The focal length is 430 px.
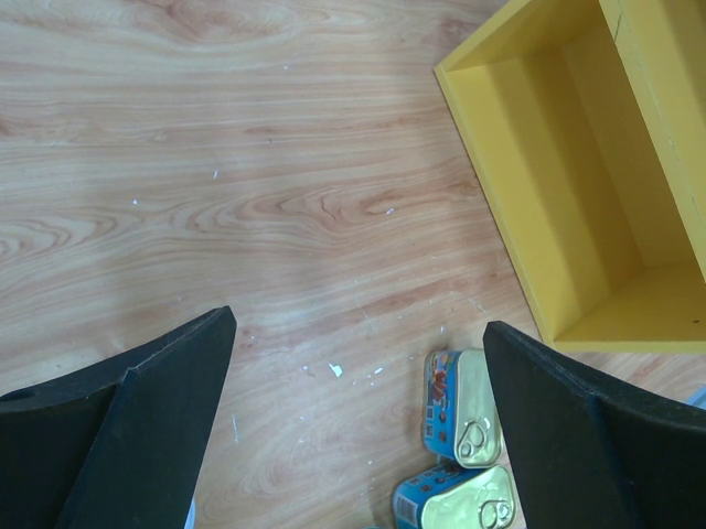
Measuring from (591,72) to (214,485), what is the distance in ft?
2.071

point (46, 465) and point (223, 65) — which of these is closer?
point (46, 465)

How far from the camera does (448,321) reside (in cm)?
43.7

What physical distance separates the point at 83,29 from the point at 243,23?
0.412 ft

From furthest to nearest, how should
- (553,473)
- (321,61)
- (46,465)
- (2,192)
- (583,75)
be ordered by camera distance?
(583,75)
(321,61)
(2,192)
(553,473)
(46,465)

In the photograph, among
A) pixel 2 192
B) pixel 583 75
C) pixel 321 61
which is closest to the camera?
pixel 2 192

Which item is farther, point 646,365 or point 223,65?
point 646,365

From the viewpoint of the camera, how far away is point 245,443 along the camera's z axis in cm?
32.8

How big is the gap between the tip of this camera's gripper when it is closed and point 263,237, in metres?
0.228

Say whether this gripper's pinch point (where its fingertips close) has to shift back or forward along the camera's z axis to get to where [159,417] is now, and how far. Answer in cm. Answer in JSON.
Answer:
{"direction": "back", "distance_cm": 5.4}

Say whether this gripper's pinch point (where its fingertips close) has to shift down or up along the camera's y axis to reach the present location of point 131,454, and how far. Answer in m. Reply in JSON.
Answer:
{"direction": "down", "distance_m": 0.018}

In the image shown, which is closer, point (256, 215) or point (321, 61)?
point (256, 215)

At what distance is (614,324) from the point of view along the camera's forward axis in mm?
458

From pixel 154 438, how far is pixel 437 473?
34.5 centimetres

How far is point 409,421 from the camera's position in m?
0.398

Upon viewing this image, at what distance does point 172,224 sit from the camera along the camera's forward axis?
326 millimetres

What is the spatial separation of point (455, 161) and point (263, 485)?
36.6 centimetres

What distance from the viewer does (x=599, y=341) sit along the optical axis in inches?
17.18

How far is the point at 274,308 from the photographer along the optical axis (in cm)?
35.4

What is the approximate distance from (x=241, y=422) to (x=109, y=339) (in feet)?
0.367

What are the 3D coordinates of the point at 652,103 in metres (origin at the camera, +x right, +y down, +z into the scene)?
(0.221, -0.125, 0.321)

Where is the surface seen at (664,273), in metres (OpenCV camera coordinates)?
(0.386, 0.007, 0.540)

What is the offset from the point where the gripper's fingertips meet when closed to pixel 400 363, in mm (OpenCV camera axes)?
(39, 70, 254)

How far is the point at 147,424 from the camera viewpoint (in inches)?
3.52

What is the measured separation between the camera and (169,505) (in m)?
0.101

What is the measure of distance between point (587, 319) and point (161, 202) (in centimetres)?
46.7

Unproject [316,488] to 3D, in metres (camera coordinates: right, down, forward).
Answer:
(-0.036, 0.179, 0.348)
